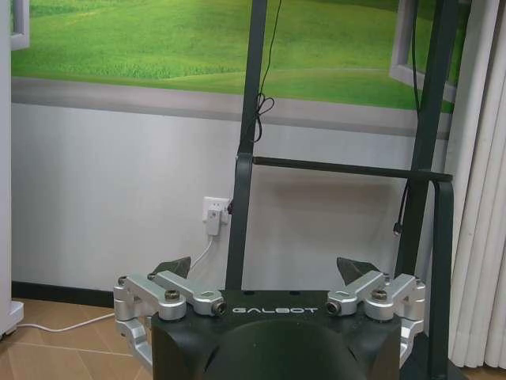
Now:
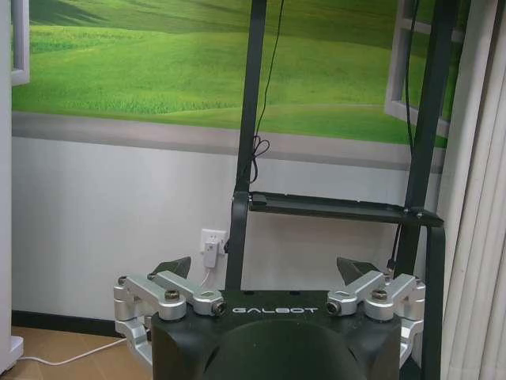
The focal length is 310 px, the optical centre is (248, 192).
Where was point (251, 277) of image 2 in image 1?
[255, 249]
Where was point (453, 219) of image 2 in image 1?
[460, 183]
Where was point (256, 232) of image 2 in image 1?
[260, 200]
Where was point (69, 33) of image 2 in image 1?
out of view
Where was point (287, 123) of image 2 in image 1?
[291, 88]
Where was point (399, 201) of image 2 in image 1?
[405, 166]
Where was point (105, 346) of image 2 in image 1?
[106, 315]
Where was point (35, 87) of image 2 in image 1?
[35, 52]
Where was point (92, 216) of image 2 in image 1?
[93, 184]
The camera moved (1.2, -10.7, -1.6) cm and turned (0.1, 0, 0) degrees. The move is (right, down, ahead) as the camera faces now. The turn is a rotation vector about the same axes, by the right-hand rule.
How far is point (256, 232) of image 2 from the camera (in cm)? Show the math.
Same point in image 1: (260, 200)
Lens distortion: small
Corrected for the turn = (260, 200) rotated by (-0.1, 0, 0) degrees = (260, 201)
Parallax in y = 201 − 232 = -31 px
Pixels from centre = 201 − 192 = 9 px
Depth = (focal length × move down − pixels from centre × move ahead) / parallax = (310 × (-10.7) − 9 × (-1.6)) / (-31) = (-3317 − (-14.4)) / (-31) = -3302.6 / (-31) = 106.5 cm
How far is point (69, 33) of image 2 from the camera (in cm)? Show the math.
Same point in image 1: out of view, so can't triangulate
Depth by eye ≈ 99.5 cm
